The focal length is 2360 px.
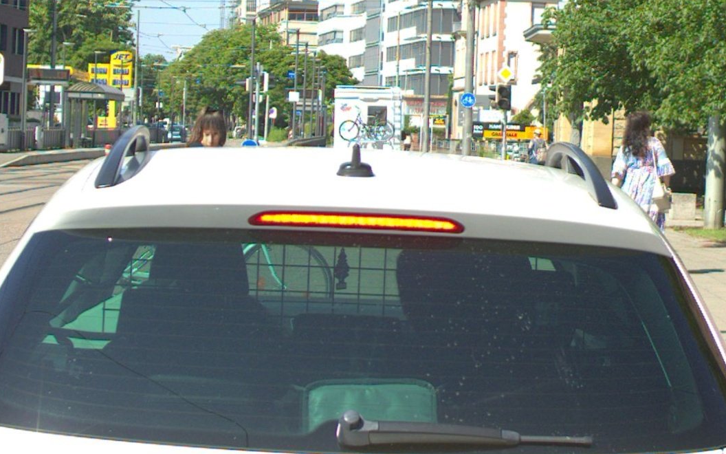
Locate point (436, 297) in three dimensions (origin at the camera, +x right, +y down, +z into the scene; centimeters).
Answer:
(12, 11, 387)

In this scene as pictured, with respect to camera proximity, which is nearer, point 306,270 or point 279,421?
point 279,421

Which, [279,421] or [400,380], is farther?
[400,380]

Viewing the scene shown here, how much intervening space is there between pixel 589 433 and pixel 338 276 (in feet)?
1.61

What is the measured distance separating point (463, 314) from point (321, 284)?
0.25m

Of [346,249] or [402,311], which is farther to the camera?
[346,249]

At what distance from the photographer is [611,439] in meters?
3.70

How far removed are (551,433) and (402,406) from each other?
242 mm

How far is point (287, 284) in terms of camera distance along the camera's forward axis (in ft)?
12.8

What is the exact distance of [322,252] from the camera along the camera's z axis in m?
3.94

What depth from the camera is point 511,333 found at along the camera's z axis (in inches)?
150

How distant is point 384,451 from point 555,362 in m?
0.31

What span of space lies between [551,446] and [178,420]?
61 centimetres

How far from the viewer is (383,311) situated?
12.2 feet

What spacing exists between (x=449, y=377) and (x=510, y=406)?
125 mm

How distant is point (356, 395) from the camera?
3841 mm

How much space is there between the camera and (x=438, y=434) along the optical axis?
3.80 m

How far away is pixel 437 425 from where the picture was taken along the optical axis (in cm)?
377

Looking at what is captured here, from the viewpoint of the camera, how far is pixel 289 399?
381 centimetres

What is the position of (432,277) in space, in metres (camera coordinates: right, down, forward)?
(0.11, 0.08, 3.87)

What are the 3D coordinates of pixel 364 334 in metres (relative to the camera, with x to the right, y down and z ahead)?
(0.00, 0.17, 3.77)
